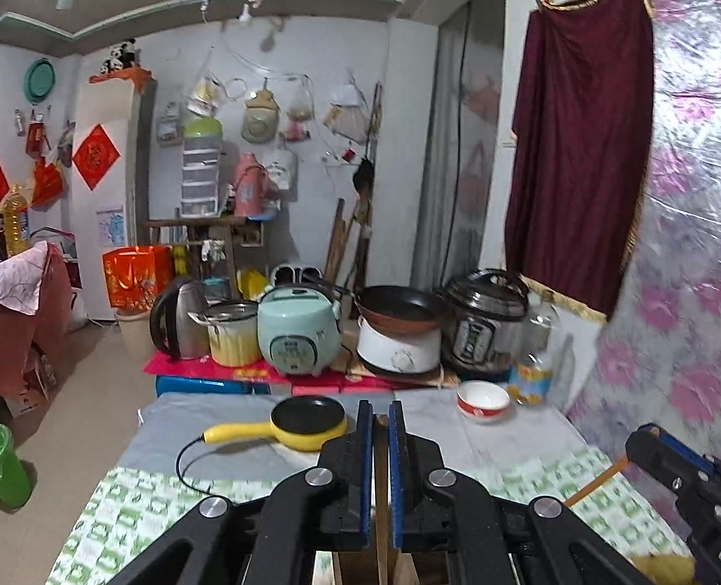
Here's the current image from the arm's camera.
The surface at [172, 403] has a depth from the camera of 27.7 inches.
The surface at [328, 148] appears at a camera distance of 84.9 inches.
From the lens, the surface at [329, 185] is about 88.6 inches away.
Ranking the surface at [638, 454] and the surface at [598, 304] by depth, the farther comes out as the surface at [598, 304].
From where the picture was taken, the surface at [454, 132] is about 82.9 inches away.
